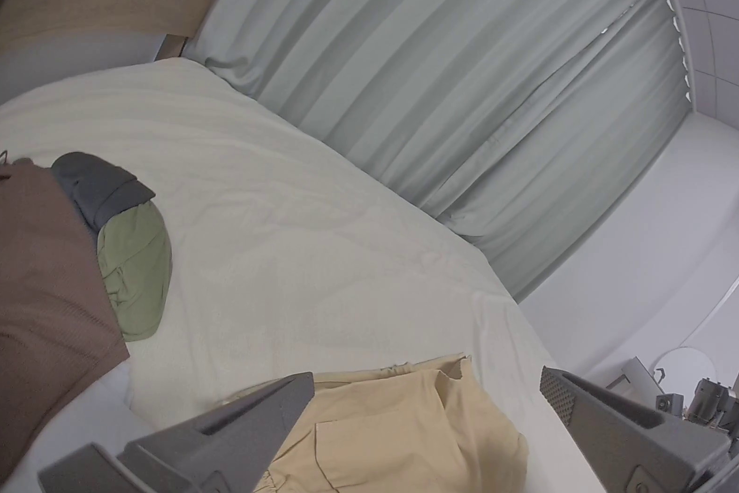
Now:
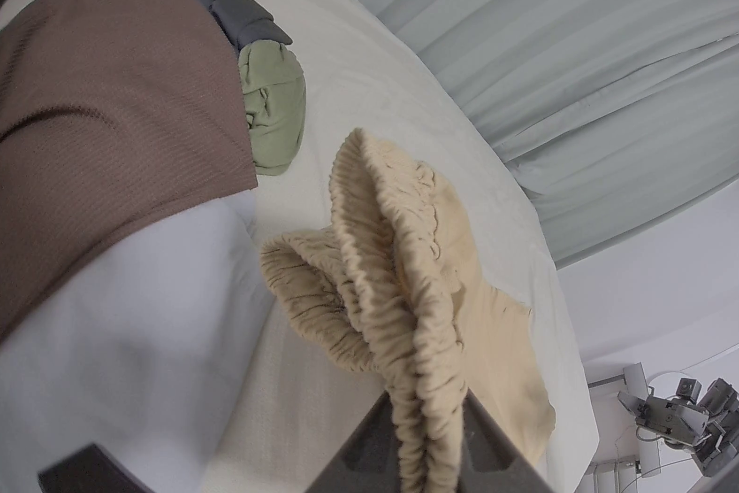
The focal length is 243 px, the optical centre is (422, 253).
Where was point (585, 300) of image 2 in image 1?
[560, 318]
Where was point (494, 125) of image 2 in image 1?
[415, 186]
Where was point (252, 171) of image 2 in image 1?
[121, 345]
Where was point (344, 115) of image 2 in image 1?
[216, 248]
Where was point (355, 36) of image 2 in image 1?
[242, 148]
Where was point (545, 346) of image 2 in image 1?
[506, 402]
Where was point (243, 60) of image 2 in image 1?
[101, 244]
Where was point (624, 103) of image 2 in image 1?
[530, 127]
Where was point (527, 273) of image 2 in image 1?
[470, 330]
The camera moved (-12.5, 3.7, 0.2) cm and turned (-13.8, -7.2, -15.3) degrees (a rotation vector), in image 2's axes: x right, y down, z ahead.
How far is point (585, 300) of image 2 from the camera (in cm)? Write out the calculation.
In image 1: (560, 318)
Lens distortion: too large to triangulate
Estimated depth ≈ 189.3 cm
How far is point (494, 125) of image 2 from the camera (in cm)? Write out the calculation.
In image 1: (415, 186)
Lens distortion: too large to triangulate
Estimated depth ≈ 118.1 cm
